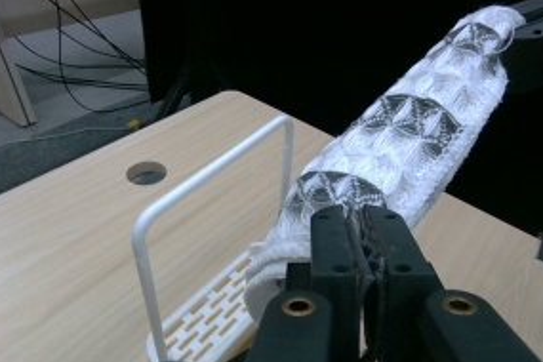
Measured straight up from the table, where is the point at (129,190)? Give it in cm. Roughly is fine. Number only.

0

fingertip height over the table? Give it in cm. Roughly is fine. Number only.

28

